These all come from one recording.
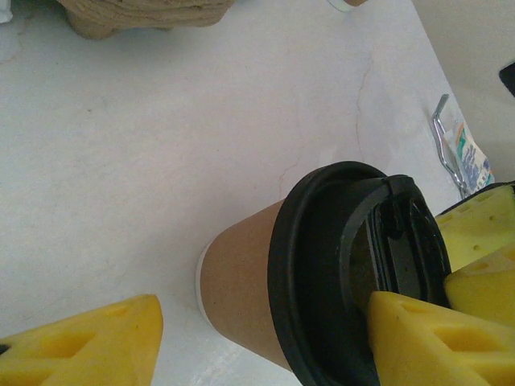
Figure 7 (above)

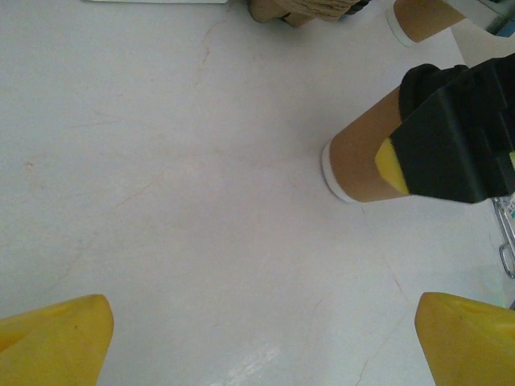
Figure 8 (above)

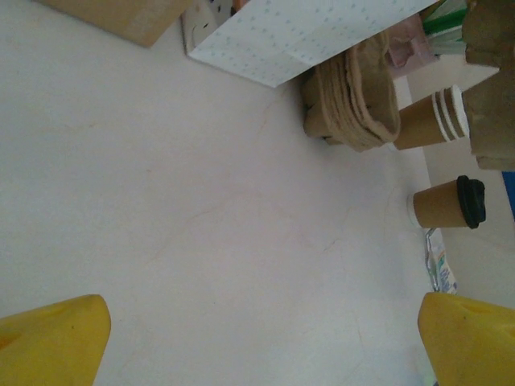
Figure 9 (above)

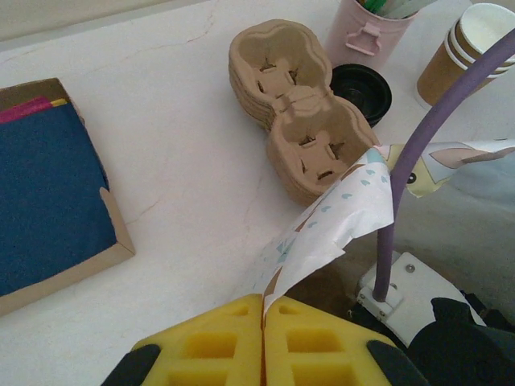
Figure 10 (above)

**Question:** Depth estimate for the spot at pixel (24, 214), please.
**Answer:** approx. 325 mm

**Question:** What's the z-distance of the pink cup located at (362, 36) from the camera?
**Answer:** approx. 378 mm

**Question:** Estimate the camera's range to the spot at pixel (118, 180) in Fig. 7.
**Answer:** approx. 160 mm

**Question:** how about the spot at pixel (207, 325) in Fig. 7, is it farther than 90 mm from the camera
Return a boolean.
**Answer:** true

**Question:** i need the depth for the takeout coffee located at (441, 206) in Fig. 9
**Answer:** approx. 518 mm

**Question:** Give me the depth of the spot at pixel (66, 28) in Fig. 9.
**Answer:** approx. 190 mm

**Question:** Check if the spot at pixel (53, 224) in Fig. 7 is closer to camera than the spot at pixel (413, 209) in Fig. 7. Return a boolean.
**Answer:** false

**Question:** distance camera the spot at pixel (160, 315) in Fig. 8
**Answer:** approx. 169 mm

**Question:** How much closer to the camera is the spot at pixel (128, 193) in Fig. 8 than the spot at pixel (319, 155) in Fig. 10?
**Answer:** 188 mm

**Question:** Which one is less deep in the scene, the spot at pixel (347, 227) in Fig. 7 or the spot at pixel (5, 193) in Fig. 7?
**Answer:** the spot at pixel (347, 227) in Fig. 7

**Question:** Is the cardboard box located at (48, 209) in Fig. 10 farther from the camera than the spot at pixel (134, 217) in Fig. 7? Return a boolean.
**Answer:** true

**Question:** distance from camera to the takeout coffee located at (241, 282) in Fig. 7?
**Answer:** approx. 123 mm

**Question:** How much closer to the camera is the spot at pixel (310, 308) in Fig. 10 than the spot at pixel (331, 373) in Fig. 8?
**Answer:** 143 mm

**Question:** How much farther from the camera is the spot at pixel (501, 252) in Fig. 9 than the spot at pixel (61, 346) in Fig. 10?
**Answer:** 367 mm

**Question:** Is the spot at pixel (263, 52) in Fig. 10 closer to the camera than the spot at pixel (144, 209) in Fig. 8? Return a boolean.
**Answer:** false

